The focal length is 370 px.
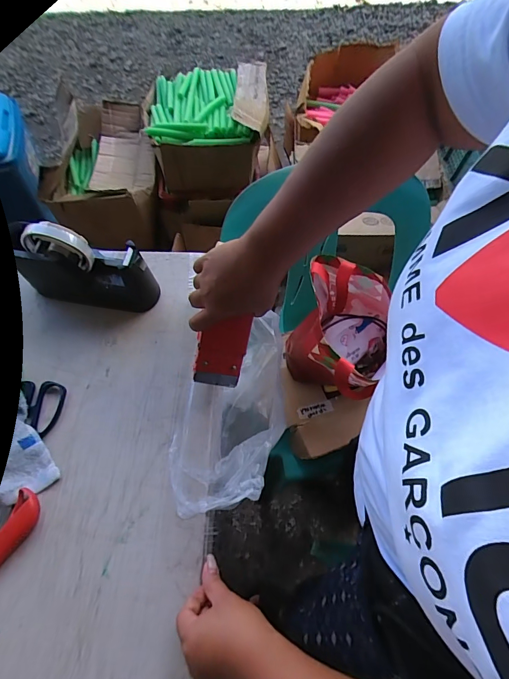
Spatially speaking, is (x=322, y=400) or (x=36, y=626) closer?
(x=36, y=626)

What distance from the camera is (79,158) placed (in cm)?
129.1

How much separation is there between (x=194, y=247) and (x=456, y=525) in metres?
1.125

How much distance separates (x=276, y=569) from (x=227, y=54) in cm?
254.0

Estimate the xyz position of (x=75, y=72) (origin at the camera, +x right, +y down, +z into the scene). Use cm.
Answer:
(-97.4, -145.4, 200.6)

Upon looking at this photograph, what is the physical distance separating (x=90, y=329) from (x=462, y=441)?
0.502m

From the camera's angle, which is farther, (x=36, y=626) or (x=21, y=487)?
(x=21, y=487)

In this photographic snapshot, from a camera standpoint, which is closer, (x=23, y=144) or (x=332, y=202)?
(x=332, y=202)

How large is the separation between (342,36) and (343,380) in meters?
2.446

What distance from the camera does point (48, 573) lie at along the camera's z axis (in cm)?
41.1

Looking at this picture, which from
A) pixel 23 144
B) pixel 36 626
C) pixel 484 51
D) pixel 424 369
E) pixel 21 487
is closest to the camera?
pixel 424 369

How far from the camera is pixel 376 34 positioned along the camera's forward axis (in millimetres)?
2109

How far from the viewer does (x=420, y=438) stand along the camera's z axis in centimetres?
18.3

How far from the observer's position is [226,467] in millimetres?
469

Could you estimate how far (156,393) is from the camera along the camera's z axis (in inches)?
19.29

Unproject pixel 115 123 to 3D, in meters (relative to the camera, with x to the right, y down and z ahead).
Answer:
(-0.460, -0.713, 1.220)

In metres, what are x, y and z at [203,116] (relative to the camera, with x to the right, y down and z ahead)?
(-0.155, -0.669, 1.108)

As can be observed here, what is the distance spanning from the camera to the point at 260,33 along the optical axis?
217.5cm

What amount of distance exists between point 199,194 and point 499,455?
1190mm

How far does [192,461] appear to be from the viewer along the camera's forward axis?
1.507 feet

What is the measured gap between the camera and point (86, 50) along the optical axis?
2091 millimetres

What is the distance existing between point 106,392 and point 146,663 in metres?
0.299

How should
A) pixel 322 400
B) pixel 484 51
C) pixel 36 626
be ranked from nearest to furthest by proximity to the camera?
pixel 484 51, pixel 36 626, pixel 322 400
